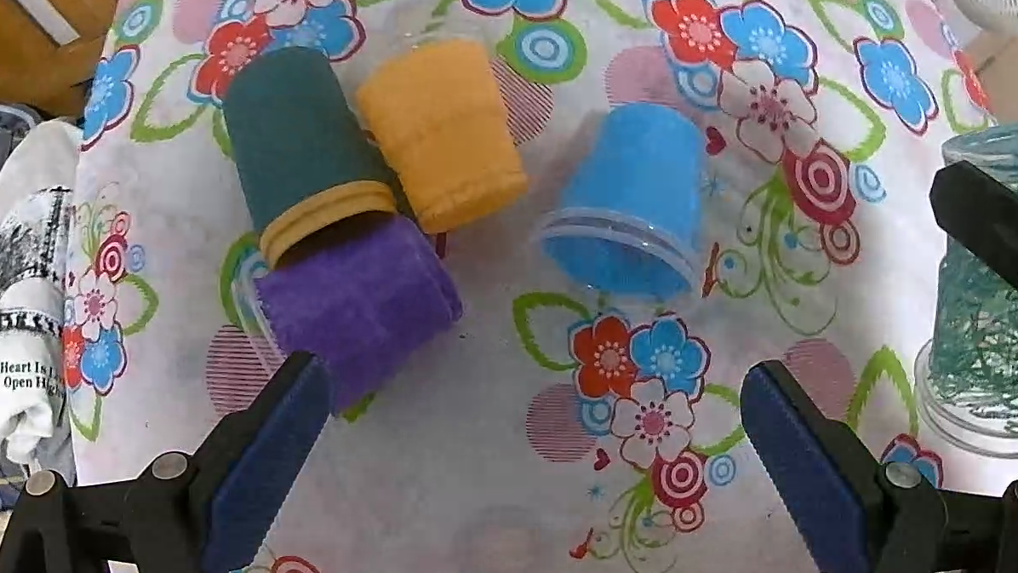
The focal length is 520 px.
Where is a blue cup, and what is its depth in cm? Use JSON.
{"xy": [634, 204], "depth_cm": 19.6}
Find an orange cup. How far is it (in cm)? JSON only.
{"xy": [443, 136], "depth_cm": 21.6}
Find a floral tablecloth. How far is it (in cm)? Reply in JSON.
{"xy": [528, 511], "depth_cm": 21.6}
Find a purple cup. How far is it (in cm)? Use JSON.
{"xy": [357, 306], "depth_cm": 18.7}
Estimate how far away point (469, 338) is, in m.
0.243
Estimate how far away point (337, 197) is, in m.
0.205
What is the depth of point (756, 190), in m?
0.276
